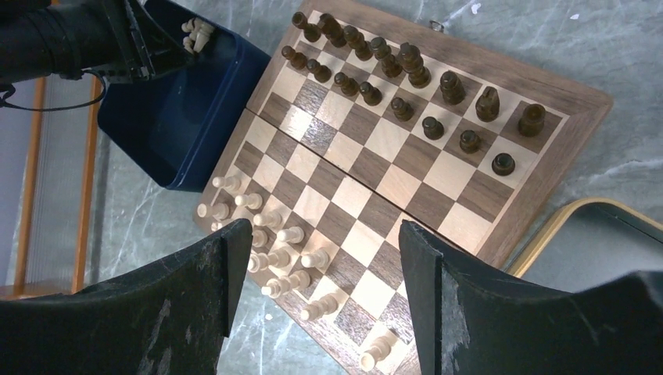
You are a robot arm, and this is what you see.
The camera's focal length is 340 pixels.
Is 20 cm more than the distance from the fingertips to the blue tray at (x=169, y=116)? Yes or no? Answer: No
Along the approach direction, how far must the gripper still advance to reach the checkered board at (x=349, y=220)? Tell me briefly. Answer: It's 8.9 cm.
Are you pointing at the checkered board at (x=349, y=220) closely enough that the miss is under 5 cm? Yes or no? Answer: No
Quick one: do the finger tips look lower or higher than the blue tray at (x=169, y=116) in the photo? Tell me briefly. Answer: The finger tips are lower in the photo.
